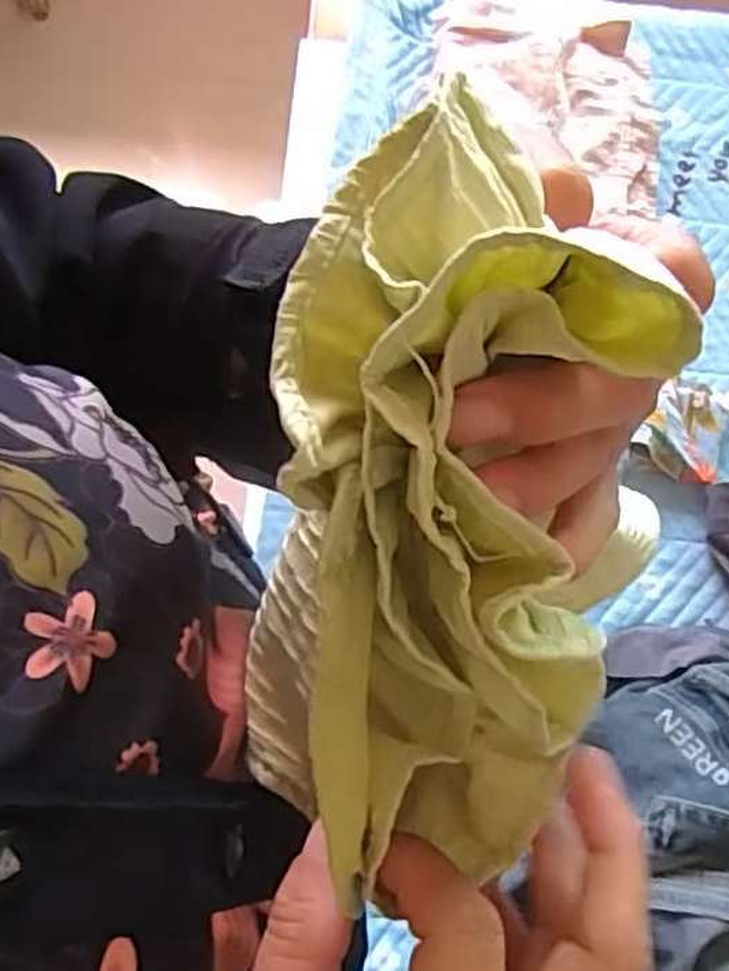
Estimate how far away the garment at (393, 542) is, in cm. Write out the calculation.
Opposite edges: (526, 158), (355, 915)
Actual size ≈ 18.6 cm
Size in the image = √((526 − 355)² + (915 − 158)²) = 776 px
Focal length ≈ 880 px
Distance = focal length × actual size / size in the image = 880 × 18.6 / 776 = 21.1 cm
